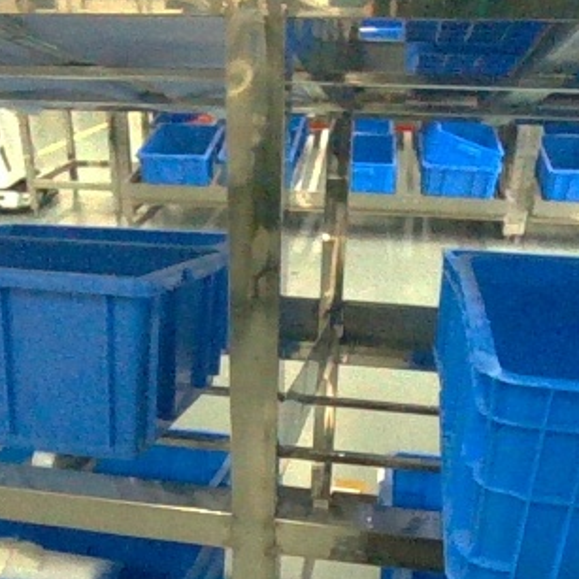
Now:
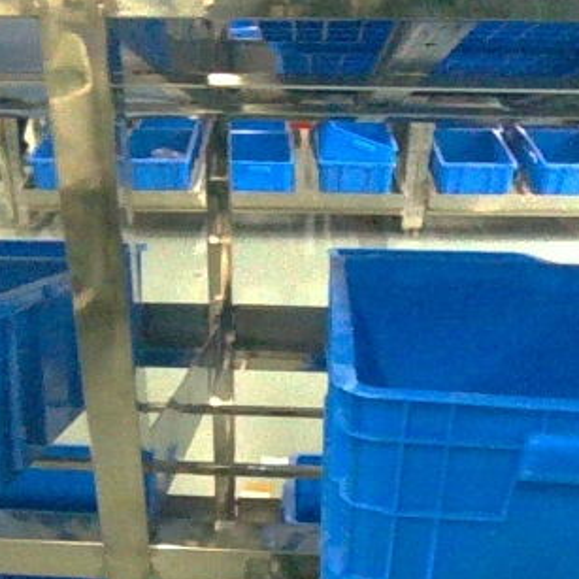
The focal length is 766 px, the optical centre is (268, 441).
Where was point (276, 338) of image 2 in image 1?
[380, 335]
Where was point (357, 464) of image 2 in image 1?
[495, 449]
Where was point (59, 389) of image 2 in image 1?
[185, 371]
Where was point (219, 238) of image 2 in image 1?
[332, 236]
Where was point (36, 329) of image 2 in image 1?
[175, 309]
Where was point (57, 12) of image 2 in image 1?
[236, 11]
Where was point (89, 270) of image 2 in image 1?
[246, 253]
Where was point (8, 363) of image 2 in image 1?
[150, 339]
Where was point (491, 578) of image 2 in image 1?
out of view
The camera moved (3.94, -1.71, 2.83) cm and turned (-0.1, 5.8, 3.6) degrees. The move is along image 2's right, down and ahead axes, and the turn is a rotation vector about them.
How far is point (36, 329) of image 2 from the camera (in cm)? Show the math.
Match in image 1: (175, 309)
Lens distortion: small
Corrected for the turn = (175, 309) rotated by (0.1, -5.8, -3.6) degrees = (87, 314)
Disparity in x = 87 - 36 = 51 px
Pixels from centre = 87 - 268 = -181 px
Depth = (focal length · move right - pixels from centre · move ahead) / disparity = (766 · 3.94 - (-181) · 2.83) / 51 = (3018.04 - (-512.23)) / 51 = 3530.27 / 51 = 69.2 cm
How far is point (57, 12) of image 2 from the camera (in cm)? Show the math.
Match in image 1: (236, 11)
Lens distortion: too large to triangulate
Estimated depth ≈ 42.6 cm
